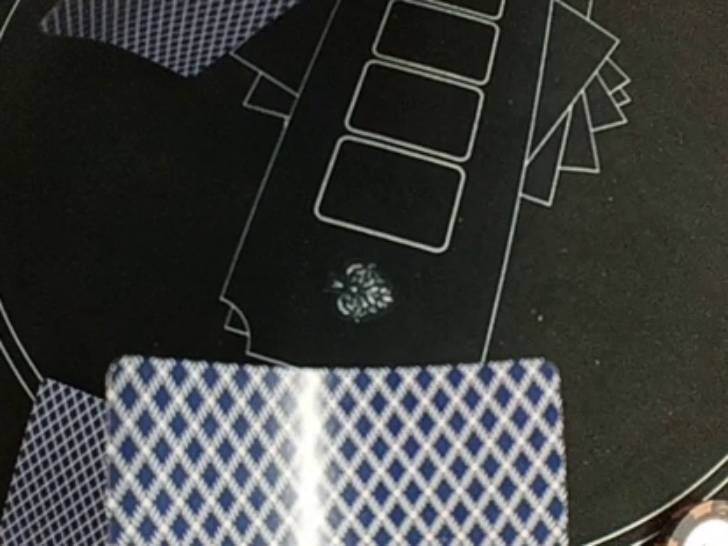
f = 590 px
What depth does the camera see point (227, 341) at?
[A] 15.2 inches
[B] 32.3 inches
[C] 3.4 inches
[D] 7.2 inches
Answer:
D
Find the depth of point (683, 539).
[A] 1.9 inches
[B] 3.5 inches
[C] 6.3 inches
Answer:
C
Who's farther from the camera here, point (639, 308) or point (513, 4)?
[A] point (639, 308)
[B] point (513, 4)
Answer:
B
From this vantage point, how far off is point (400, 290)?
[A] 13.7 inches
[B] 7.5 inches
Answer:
B
